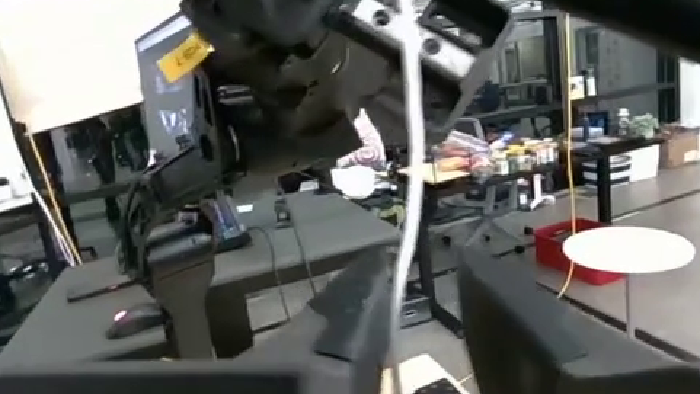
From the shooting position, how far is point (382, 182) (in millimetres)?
3173

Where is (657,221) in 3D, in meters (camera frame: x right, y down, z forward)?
(2.363, 0.193, 3.448)

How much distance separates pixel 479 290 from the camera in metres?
0.087

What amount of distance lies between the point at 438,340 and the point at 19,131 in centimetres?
264.8

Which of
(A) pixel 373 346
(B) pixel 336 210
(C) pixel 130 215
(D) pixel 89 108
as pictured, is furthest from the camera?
(D) pixel 89 108

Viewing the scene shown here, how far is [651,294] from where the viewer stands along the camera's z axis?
249.1 cm

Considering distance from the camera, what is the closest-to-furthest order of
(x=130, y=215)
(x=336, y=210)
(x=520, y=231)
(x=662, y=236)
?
1. (x=130, y=215)
2. (x=336, y=210)
3. (x=662, y=236)
4. (x=520, y=231)

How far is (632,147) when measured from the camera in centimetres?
263.8

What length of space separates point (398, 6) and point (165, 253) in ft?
1.283

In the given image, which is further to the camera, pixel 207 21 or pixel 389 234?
pixel 389 234

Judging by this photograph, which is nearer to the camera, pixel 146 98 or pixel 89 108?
pixel 146 98

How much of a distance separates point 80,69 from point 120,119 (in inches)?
16.17

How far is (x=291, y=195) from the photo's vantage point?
148.9cm

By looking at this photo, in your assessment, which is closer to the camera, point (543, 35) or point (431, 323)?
point (431, 323)

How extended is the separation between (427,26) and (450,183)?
2.162 meters

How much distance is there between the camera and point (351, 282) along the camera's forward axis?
0.274 feet

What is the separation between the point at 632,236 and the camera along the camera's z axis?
165.2cm

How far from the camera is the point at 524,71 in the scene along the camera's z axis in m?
3.981

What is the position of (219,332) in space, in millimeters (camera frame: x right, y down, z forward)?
(-254, 265, 944)

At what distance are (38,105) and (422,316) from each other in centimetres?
259.5

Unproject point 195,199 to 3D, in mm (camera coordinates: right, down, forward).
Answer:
(-123, 2, 385)

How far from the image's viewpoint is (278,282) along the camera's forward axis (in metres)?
0.941

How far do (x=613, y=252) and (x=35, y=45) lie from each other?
10.563ft
